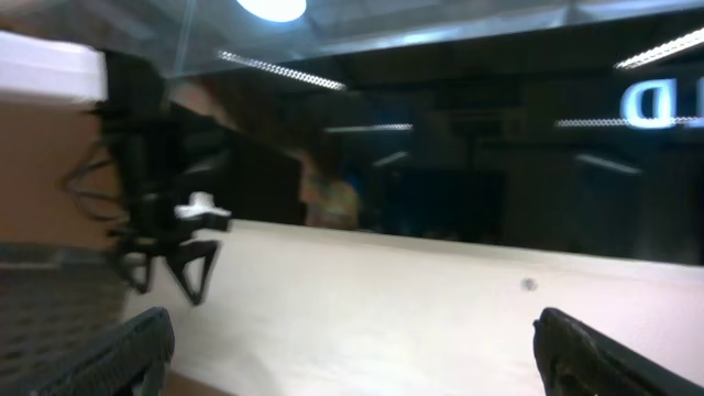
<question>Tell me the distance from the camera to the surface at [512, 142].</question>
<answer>96.9 centimeters</answer>
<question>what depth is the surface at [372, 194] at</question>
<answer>112.0 centimeters</answer>
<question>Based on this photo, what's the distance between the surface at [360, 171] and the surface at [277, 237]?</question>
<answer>42.5 centimeters</answer>
